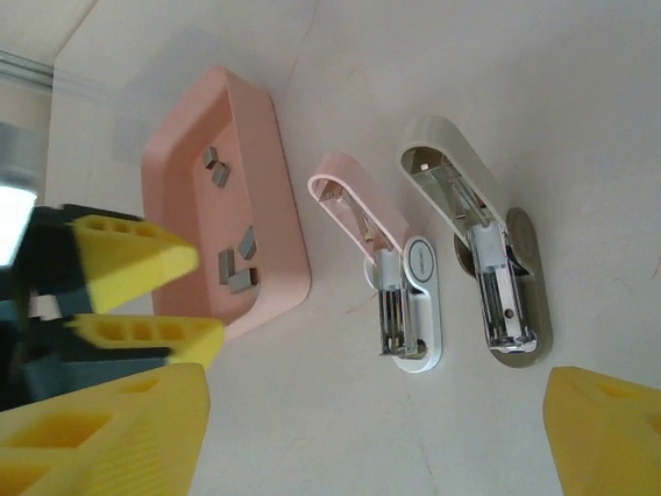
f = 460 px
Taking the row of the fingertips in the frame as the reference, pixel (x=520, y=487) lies below it.
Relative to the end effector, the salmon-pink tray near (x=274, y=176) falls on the left.
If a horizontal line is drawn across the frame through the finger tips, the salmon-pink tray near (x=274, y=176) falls above it.
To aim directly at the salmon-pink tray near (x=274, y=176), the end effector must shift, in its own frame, down.
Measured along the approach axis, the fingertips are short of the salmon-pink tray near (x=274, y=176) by 210 millimeters.
